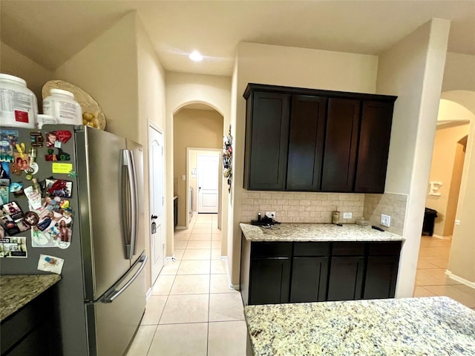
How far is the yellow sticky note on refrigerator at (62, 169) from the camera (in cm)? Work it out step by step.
Opposite edges: (52, 167), (72, 168)
Actual span ≈ 12.9 cm
Span in pixels = √((72 − 52)² + (168 − 167)²) = 20 px
Focal length ≈ 190 px
Distance = focal length × actual span / span in pixels = 190 × 12.9 / 20 = 122.5 cm
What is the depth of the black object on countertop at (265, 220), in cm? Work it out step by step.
Opposite edges: (250, 223), (281, 223)
Actual span ≈ 39.7 cm
Span in pixels = 281 − 250 = 31 px
Distance = focal length × actual span / span in pixels = 190 × 39.7 / 31 = 243.3 cm
